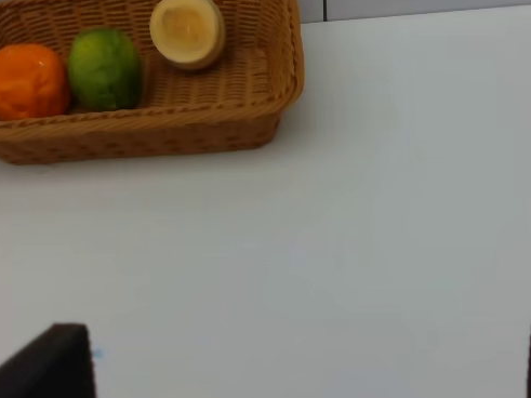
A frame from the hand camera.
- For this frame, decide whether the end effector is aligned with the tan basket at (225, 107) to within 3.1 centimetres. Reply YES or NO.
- NO
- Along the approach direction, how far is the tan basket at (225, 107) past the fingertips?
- roughly 375 millimetres
